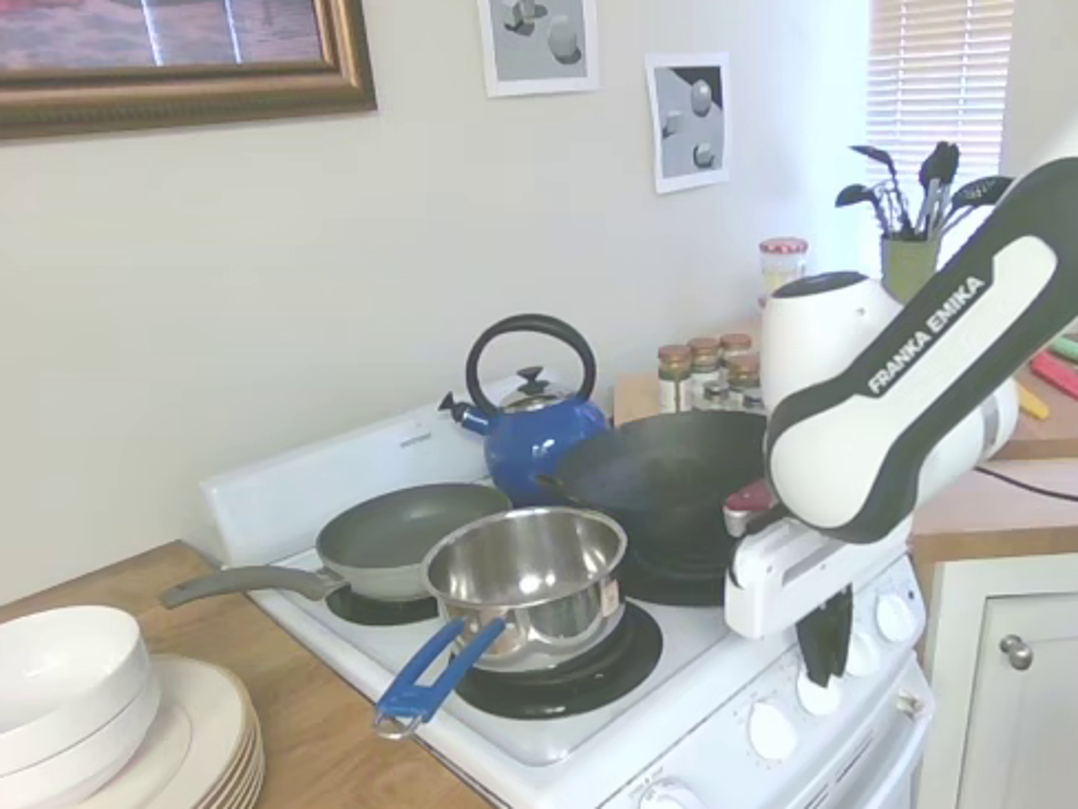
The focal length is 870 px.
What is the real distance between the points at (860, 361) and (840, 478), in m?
0.067
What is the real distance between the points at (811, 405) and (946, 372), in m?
0.083
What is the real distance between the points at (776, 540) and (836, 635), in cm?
14.1
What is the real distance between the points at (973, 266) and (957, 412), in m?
0.074
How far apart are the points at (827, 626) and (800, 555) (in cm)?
9.3
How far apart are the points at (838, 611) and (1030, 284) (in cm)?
38.1
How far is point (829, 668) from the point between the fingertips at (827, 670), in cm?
2.0
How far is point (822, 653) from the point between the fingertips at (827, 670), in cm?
3.3
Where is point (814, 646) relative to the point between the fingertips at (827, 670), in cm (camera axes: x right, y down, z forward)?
-1.6, -2.5, -1.8
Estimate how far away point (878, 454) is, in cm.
47.3
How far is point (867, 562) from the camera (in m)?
0.708
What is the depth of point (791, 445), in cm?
50.8
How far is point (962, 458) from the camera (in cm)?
52.0
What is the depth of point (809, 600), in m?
0.670
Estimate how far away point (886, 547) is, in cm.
72.2
